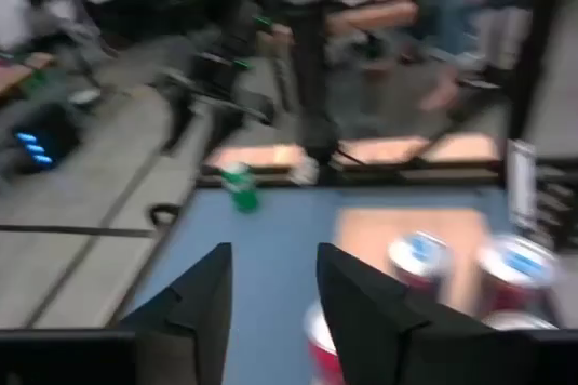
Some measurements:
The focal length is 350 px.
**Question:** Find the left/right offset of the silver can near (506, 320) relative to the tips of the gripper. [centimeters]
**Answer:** right 20.5 cm

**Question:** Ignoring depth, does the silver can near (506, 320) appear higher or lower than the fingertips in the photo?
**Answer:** lower

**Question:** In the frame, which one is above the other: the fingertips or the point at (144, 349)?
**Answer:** the fingertips

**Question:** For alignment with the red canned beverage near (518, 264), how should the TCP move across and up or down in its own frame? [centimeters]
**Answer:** right 21.9 cm / down 9.6 cm

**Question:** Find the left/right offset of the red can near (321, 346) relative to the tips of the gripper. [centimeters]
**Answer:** right 5.7 cm

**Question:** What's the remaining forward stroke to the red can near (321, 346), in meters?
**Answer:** about 0.140 m

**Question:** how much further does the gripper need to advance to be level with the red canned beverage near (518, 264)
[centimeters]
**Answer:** about 15.7 cm

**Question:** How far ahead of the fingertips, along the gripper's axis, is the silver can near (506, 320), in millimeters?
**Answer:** about 136 mm

